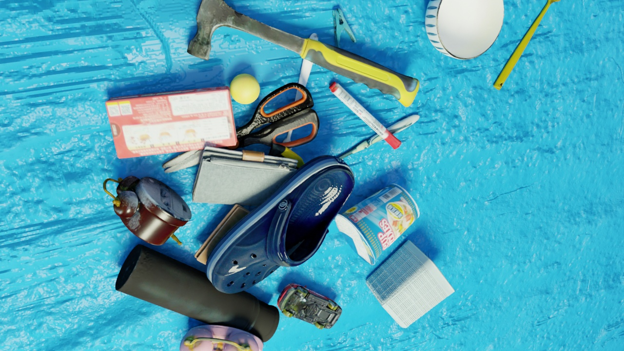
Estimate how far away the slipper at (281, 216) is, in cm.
61.7
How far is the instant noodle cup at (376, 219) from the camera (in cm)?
71.5
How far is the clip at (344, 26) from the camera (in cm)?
63.3
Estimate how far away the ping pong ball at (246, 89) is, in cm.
59.9
